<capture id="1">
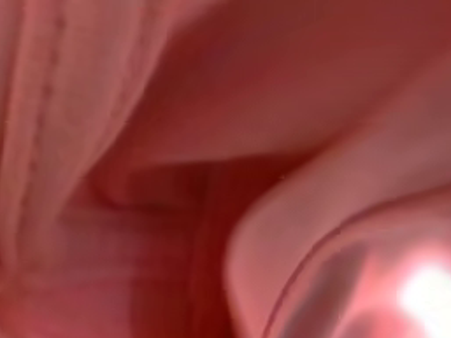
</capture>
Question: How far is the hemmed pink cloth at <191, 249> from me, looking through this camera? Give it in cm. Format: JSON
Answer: {"value_cm": 9}

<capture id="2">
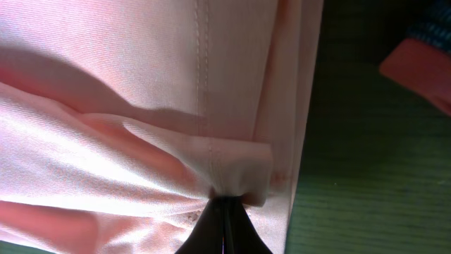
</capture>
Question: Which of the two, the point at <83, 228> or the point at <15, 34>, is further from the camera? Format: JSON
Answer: {"value": "point at <83, 228>"}

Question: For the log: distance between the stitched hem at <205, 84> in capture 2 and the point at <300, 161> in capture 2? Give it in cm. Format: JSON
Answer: {"value_cm": 4}

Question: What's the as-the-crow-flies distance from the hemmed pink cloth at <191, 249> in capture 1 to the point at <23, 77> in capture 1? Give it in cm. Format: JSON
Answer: {"value_cm": 3}

